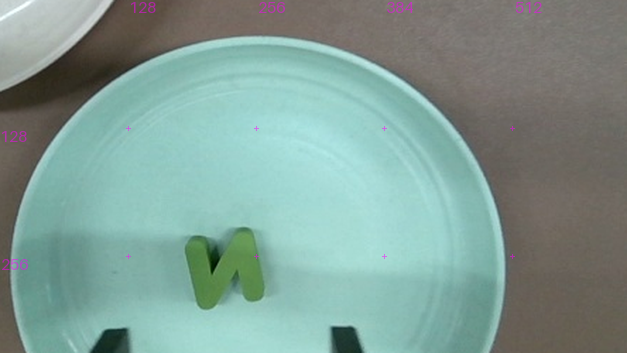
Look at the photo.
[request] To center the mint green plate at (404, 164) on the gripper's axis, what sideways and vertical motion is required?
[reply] Right: 7 cm; up: 5 cm
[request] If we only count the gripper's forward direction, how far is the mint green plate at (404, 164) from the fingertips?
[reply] About 7 cm
